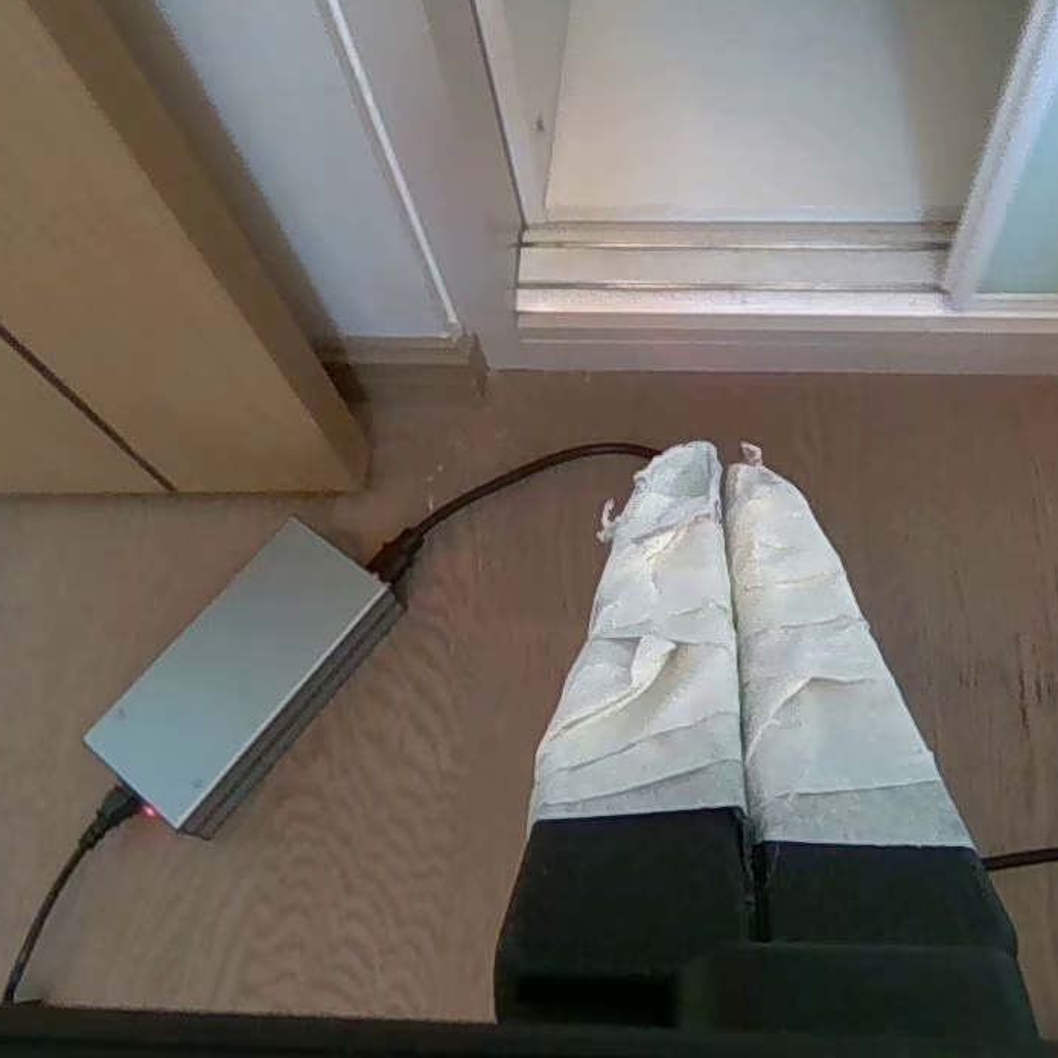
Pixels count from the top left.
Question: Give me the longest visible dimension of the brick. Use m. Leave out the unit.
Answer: 0.214

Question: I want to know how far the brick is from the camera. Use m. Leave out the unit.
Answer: 0.704

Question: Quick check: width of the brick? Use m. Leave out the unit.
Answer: 0.113

